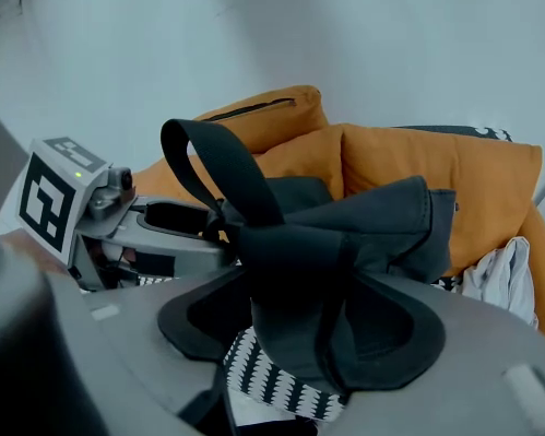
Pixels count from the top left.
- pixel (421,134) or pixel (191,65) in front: Pixel (421,134)
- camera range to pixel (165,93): 17 inches
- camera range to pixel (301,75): 12 inches
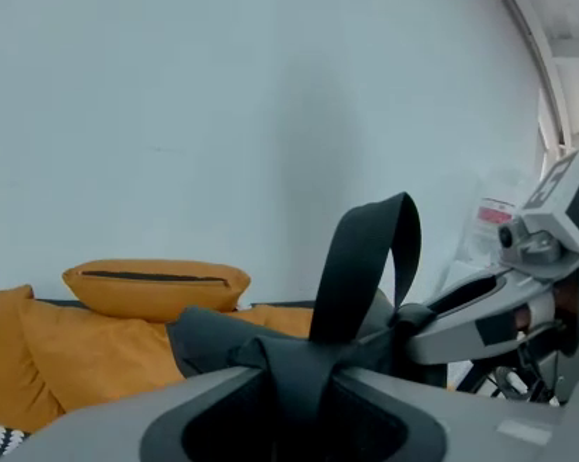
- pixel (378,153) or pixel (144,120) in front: Pixel (144,120)
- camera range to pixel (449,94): 27 inches
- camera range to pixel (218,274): 16 inches
